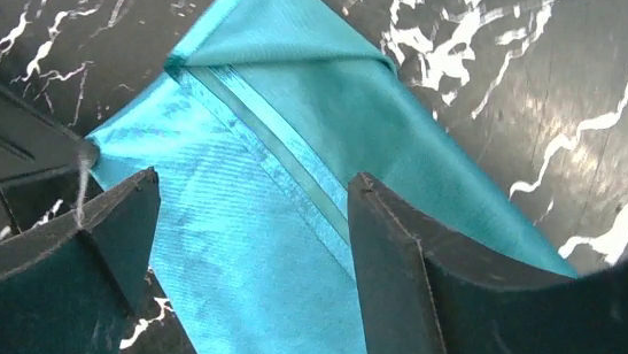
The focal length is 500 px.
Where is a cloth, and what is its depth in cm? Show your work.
Pixel: (279, 110)
Opposite edges: (180, 319), (422, 106)
Apparent span = √((422 − 180)² + (319 − 106)²) = 322 px
True span ≈ 15.7 cm
Depth = focal length × true span ÷ apparent span = 500 × 15.7 ÷ 322 = 24.4 cm
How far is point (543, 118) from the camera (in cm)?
20.8
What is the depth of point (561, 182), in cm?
20.3
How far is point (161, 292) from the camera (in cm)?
28.5
